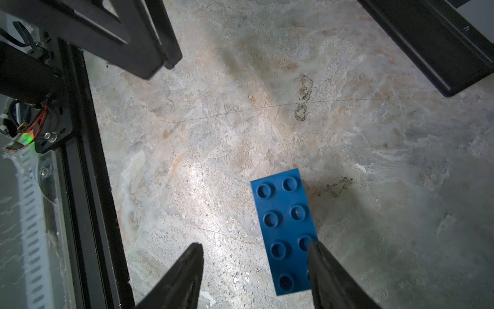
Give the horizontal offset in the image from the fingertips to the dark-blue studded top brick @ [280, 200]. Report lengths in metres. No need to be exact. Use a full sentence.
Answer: Seen from the wrist camera, the dark-blue studded top brick @ [280, 200] is offset from the fingertips by 0.02 m to the right.
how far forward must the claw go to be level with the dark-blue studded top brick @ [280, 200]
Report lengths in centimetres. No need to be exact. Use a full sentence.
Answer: The fingertips would draw even with the dark-blue studded top brick @ [280, 200] after a forward move of 3 cm.
